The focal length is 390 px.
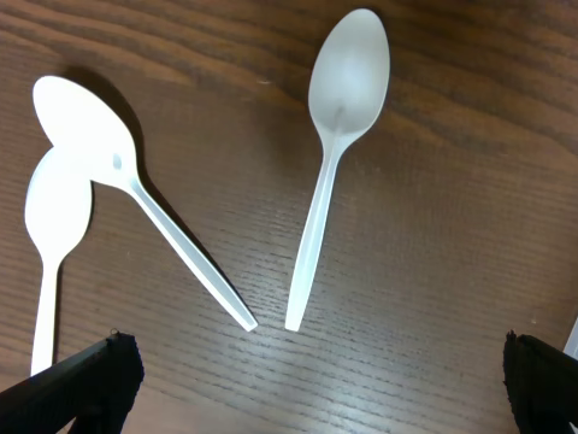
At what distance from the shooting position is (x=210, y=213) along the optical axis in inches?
8.65

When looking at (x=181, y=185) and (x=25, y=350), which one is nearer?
(x=181, y=185)

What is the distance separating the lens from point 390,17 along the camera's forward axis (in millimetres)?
192

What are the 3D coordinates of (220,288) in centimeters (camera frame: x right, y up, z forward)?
(-3.8, -4.0, 22.4)

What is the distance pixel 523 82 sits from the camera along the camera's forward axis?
188 millimetres

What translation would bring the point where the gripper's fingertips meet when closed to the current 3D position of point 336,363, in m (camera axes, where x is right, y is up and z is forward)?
(0.022, -0.050, 0.128)

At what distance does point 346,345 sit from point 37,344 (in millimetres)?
185

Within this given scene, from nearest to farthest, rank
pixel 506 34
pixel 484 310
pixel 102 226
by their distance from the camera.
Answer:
pixel 506 34
pixel 484 310
pixel 102 226

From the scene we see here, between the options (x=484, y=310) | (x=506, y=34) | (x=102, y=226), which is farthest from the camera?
(x=102, y=226)

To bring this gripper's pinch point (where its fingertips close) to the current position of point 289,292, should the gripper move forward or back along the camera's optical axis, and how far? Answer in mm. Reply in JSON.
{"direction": "forward", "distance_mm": 126}

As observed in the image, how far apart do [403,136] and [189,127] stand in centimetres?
11.4

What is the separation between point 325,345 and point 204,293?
0.076 meters

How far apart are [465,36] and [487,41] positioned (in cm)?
1.1

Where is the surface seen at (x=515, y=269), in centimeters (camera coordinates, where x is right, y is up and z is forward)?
(12.3, -2.8, 20.2)

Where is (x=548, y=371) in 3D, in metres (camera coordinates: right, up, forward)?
(0.052, -0.031, 0.074)

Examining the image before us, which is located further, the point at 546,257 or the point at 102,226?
the point at 102,226

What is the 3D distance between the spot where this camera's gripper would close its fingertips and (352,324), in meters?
0.130

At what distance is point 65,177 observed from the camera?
22.3 cm

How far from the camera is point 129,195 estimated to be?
0.224 metres

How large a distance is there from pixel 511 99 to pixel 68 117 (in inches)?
8.94

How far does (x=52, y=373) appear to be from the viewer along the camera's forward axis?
0.074 m

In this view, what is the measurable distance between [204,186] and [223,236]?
30 millimetres

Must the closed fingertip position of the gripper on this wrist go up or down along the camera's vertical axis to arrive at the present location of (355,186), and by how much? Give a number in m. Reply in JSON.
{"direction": "up", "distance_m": 0.050}

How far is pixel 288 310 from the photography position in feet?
0.729

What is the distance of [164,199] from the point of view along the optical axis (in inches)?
8.74

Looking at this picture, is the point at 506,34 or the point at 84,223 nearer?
the point at 506,34

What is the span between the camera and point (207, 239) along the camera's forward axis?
0.222 meters
